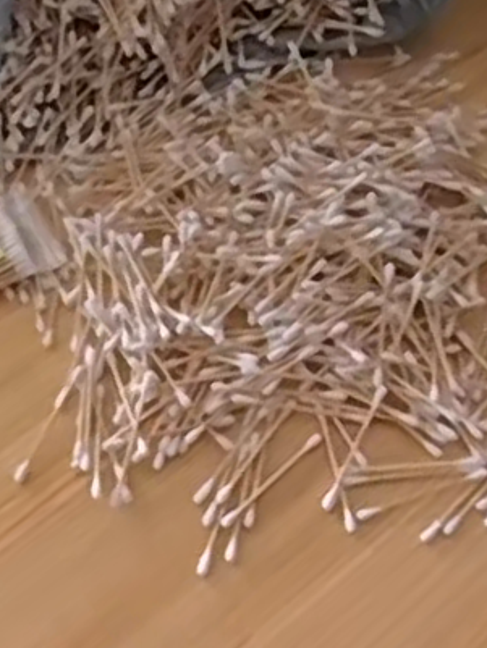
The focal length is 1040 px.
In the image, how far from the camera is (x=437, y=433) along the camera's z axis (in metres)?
0.526

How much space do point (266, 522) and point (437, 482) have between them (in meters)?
0.085

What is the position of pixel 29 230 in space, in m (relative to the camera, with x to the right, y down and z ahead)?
(-0.123, -0.054, 0.589)

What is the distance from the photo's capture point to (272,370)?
538mm

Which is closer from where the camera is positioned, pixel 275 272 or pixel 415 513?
pixel 415 513

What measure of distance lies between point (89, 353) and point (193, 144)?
14.7cm

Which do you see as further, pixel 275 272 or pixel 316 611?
pixel 275 272

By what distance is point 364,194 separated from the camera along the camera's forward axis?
1.884ft

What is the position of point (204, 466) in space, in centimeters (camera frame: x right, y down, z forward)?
(-2.0, 7.0, 52.2)

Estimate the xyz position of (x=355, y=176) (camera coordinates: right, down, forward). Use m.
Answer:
(0.061, -0.081, 0.567)

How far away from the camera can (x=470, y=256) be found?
57.6cm

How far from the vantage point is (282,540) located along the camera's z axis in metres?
0.505

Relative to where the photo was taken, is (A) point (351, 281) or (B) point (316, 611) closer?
(B) point (316, 611)

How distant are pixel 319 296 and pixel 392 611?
0.527ft

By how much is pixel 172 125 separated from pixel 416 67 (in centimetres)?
16.4

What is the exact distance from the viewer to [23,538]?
19.95 inches

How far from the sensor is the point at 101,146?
2.047 ft

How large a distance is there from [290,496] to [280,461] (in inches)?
0.72

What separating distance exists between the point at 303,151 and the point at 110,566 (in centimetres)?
25.3

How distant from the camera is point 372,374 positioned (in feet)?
1.762

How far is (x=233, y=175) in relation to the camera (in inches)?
23.01
